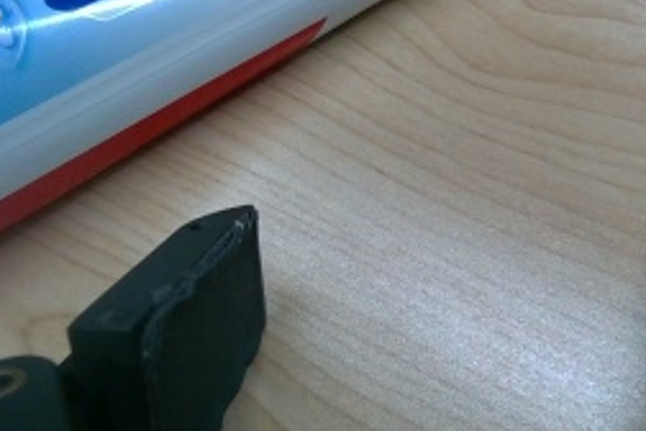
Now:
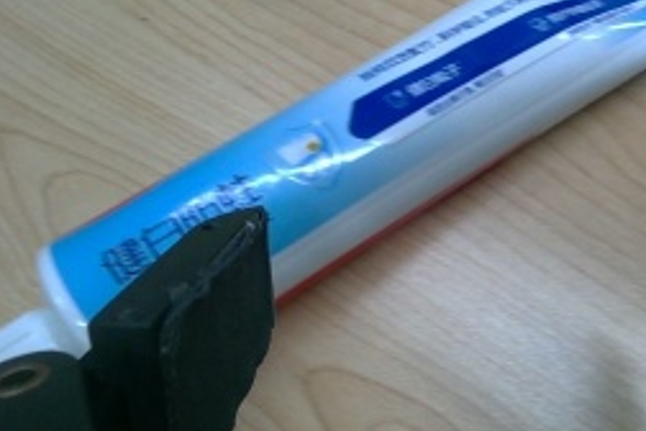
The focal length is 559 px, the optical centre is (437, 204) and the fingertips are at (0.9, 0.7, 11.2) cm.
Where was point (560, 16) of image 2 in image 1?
out of view
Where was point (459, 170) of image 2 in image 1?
[218, 57]
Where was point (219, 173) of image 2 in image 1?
out of view
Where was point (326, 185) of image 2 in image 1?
[8, 68]
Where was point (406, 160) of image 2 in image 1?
[132, 39]
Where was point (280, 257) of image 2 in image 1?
out of view
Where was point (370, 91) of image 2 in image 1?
out of view
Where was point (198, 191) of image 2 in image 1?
out of view
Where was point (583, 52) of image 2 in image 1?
out of view
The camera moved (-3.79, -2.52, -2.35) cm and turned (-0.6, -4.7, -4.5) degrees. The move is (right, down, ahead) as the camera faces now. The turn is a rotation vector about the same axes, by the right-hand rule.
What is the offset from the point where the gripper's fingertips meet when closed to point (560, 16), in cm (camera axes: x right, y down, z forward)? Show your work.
Match in image 1: out of view, so can't triangulate
Depth by eye ≈ 15.4 cm
Right of the camera = (x - centre x) × depth / focal length = (560 - 437) × 15.4 / 559 = 3.4 cm
Down from the camera = (y - centre y) × depth / focal length = (16 - 204) × 15.4 / 559 = -5.2 cm
Offset = (right, down, depth) - fingertips = (3.4, -5.2, 15.4) - (0.9, 0.7, 11.2) = (2.5, -5.9, 4.2) cm
Between the fingers? no
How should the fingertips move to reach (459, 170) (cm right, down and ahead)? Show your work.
Match in image 1: (218, 57)
Lens distortion: small
Without the rotation = (218, 57) rotated by (0.6, 4.7, 4.5) degrees = (281, 40)
Shift in x = 281 - 459 = -178 px
Pixels from centre = 281 - 437 = -156 px
Depth = (focal length × move right - pixels from centre × move ahead) / shift = (559 × (-3.79) - (-156) × (-2.35)) / (-178) = (-2118.61 - 366.6) / (-178) = -2485.21 / (-178) = 14.0 cm
Right of the camera = (x - centre x) × depth / focal length = (459 - 437) × 14.0 / 559 = 0.6 cm
Down from the camera = (y - centre y) × depth / focal length = (170 - 204) × 14.0 / 559 = -0.9 cm
Offset = (right, down, depth) - fingertips = (0.6, -0.9, 14.0) - (0.9, 0.7, 11.2) = (-0.3, -1.6, 2.8) cm
Between the fingers? no
